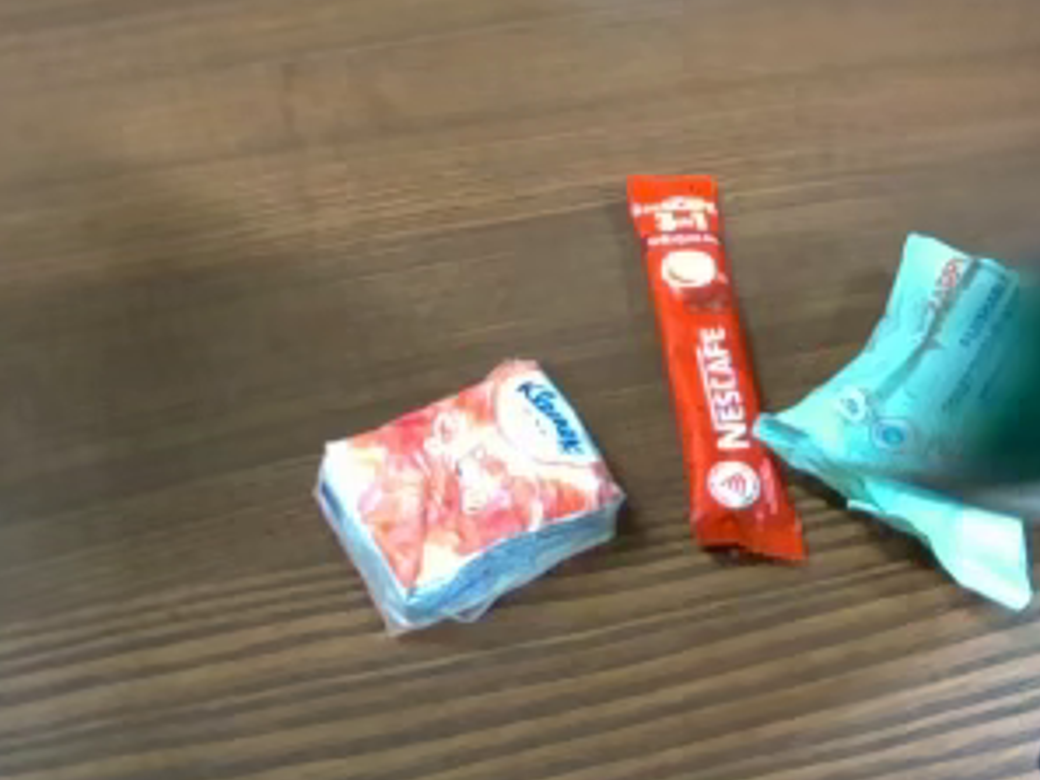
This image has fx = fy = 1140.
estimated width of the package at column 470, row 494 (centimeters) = 7.2
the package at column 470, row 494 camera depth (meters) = 0.303
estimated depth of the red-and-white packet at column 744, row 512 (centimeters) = 32.2
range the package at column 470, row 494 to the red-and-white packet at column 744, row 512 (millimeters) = 80
